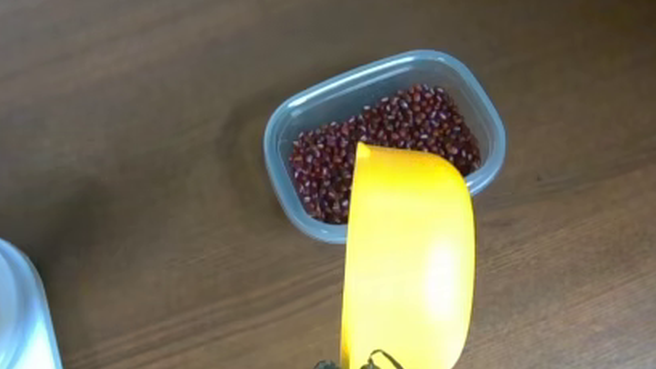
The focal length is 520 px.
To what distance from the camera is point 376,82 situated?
0.39 metres

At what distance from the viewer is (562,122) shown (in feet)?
1.43

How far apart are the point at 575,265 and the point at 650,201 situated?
0.280 ft

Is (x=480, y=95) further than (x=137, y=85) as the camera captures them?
No

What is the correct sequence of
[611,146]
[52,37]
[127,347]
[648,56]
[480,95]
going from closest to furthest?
[480,95]
[127,347]
[611,146]
[648,56]
[52,37]

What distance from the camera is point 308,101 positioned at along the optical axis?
0.38 m

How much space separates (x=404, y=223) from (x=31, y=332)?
0.37m

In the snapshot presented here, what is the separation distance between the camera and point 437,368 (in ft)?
0.34

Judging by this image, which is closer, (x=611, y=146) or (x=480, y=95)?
(x=480, y=95)

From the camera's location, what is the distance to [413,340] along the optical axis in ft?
0.33

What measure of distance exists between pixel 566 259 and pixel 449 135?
0.13 meters

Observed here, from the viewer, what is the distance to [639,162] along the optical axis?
0.41 m

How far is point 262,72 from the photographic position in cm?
48.1

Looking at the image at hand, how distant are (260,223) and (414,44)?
217 millimetres

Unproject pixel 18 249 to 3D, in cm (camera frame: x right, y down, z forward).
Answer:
(-25.0, 5.3, 43.1)

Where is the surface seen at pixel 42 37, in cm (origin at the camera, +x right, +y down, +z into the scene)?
(-27.6, -14.2, 51.9)

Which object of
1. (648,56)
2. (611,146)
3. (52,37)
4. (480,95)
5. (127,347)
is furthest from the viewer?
(52,37)

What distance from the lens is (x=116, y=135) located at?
467mm

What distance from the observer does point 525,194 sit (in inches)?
16.20

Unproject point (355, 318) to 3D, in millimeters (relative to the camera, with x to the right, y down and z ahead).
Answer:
(6, 27, 105)

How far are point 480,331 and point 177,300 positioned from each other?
229mm

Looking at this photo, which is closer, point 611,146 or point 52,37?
point 611,146

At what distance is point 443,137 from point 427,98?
3.4cm
